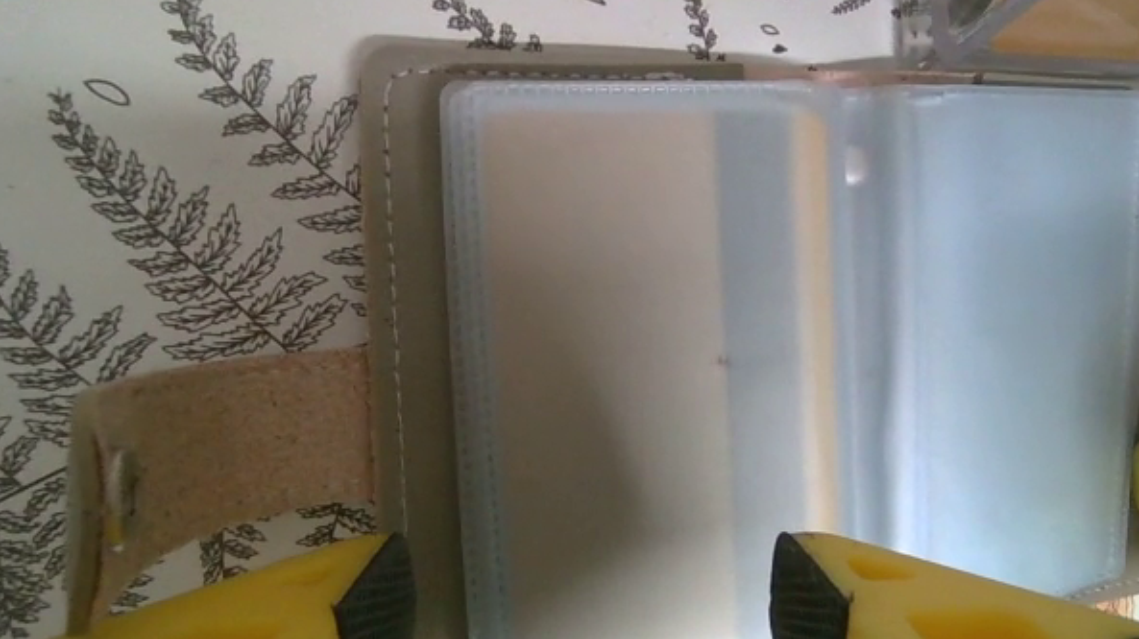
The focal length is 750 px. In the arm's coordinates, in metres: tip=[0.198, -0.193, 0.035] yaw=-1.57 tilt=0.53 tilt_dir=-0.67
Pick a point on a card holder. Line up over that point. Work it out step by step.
Card holder: at (753, 311)
Spot straight below the gripper: (554, 526)
Offset right in the image ≈ 0.031 m
Offset up in the image ≈ 0.031 m
Image right, in the arm's axes = (cos(yaw), sin(yaw)) = (cos(-1.57), sin(-1.57)) = (0.001, -1.000)
Image up, in the arm's axes = (-sin(yaw), cos(yaw)) = (1.000, 0.001)
Move = offset right * image right + offset up * image up = 0.031 * (0.001, -1.000) + 0.031 * (1.000, 0.001) = (0.031, -0.031) m
Target = tip + move = (0.198, -0.193) + (0.031, -0.031) = (0.229, -0.224) m
Length of the move = sqrt(0.031^2 + (-0.031)^2) = 0.044 m
Lined up before the move (within 0.02 m)? 0.044 >= 0.02, so no
